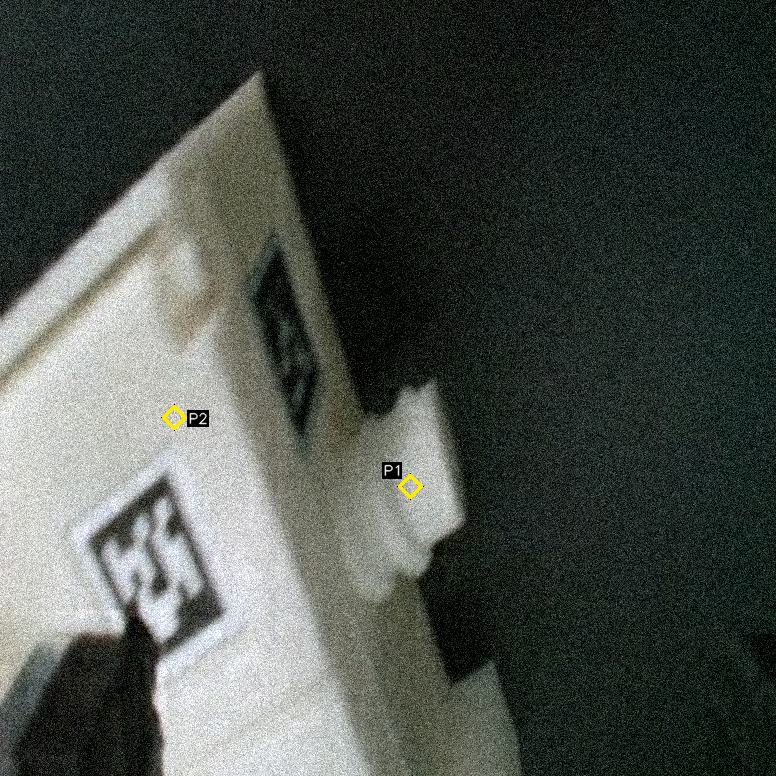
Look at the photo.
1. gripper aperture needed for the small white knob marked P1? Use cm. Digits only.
2.8
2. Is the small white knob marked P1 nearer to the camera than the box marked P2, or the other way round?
box
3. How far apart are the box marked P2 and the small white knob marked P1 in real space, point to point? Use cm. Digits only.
4.9
